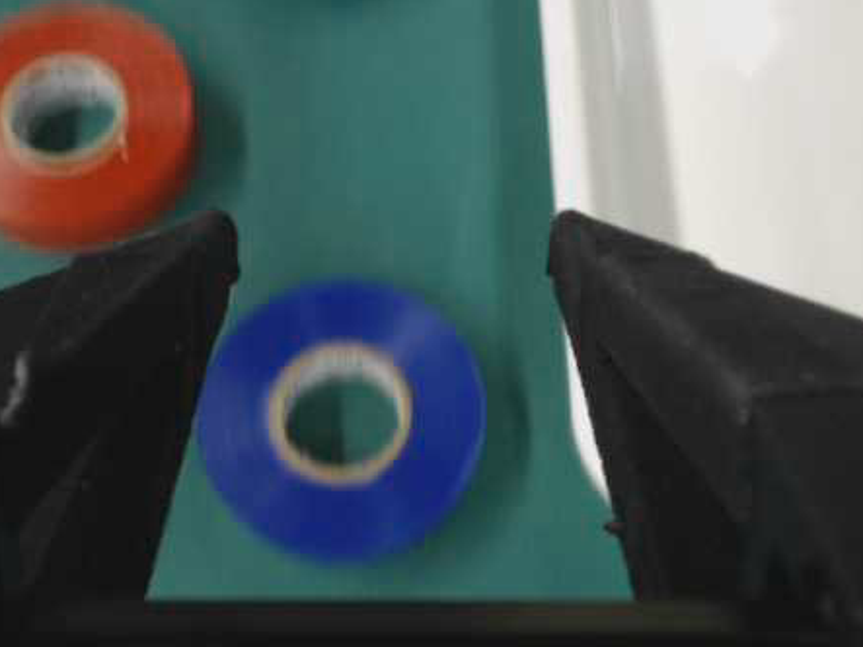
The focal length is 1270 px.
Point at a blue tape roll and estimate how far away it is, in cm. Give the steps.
Pixel: (367, 515)
Edge pixels: (278, 544), (403, 295)
Span in the image = √((403 − 278)² + (544 − 295)²) = 279 px
Real span ≈ 7.2 cm
Distance = focal length × real span ÷ span in the image = 1270 × 7.2 ÷ 279 = 32.8 cm
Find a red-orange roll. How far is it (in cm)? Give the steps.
Pixel: (67, 53)
Edge pixels: (63, 2), (63, 248)
Span in the image = 248 − 2 = 246 px
Real span ≈ 7.6 cm
Distance = focal length × real span ÷ span in the image = 1270 × 7.6 ÷ 246 = 39.2 cm
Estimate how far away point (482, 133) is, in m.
0.383
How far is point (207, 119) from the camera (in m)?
0.384
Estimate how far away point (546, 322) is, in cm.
35.6
